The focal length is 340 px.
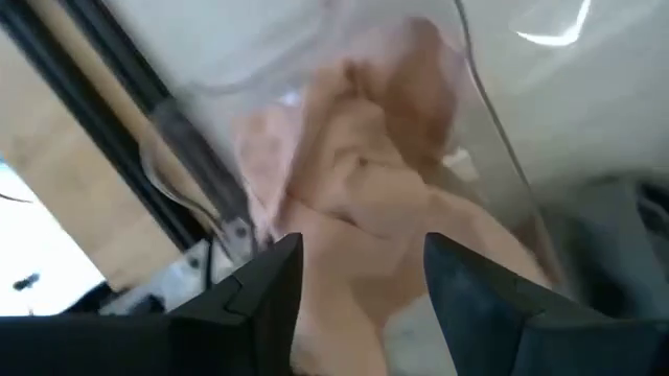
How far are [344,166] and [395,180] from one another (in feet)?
0.09

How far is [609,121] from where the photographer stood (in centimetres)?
23.6

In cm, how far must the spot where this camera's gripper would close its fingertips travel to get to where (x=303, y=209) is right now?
8.4

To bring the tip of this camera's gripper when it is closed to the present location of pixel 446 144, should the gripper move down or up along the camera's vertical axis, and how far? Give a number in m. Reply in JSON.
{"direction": "up", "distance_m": 0.054}

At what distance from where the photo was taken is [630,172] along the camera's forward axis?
0.795 feet

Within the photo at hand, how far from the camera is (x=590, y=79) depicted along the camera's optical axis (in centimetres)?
23.1

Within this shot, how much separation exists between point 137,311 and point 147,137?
16.9cm

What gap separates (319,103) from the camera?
0.18m

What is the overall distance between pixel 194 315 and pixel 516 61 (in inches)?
10.17

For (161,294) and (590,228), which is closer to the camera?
(590,228)

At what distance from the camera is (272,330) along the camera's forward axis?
6.9 centimetres

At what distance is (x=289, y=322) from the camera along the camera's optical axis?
84 mm

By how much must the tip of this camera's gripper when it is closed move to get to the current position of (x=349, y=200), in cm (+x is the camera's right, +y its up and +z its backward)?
(-0.3, 1.4, -7.0)

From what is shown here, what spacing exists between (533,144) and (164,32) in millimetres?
300

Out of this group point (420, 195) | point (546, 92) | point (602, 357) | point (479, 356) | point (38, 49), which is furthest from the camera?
point (38, 49)

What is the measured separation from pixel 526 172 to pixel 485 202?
0.04m

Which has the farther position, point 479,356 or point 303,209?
point 303,209

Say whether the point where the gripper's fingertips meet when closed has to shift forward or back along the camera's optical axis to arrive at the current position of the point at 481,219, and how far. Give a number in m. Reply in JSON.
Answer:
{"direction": "forward", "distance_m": 0.079}

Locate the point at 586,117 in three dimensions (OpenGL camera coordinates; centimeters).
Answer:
(17.7, 5.2, -23.8)

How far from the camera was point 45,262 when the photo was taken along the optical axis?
0.36 meters

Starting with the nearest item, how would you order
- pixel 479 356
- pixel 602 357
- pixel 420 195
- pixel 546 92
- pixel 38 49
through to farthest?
pixel 602 357, pixel 479 356, pixel 420 195, pixel 546 92, pixel 38 49

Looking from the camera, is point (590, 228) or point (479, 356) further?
point (590, 228)

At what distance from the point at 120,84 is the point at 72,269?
0.724 feet

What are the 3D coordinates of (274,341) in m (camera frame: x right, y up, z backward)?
(-0.013, -0.032, -0.071)

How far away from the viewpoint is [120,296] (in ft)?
1.13

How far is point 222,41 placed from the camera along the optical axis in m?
0.27

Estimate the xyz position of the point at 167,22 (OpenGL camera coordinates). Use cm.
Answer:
(-13.5, 13.5, -26.8)
